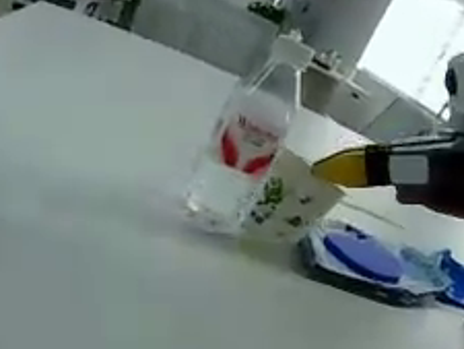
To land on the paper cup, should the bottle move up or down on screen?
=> down
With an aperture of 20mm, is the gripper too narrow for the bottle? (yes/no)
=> yes
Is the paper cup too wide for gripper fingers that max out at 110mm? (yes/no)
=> no
